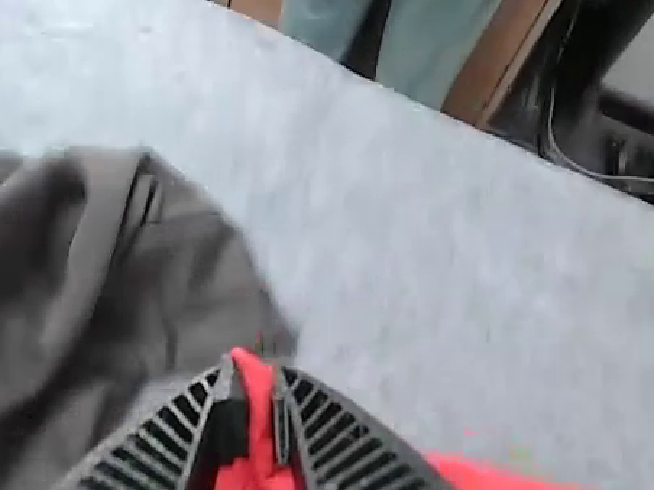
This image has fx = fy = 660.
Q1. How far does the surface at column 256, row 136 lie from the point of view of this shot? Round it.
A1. About 40 cm

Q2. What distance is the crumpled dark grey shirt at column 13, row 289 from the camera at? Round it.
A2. About 24 cm

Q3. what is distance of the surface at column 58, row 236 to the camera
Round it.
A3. About 26 cm

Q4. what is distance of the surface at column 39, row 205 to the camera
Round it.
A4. About 25 cm

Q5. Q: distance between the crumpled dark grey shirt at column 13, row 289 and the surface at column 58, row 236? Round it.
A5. About 3 cm

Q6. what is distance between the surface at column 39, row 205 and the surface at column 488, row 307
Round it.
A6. About 24 cm

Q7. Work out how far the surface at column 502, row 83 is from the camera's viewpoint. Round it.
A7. About 108 cm

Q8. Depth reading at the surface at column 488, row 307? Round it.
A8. About 37 cm

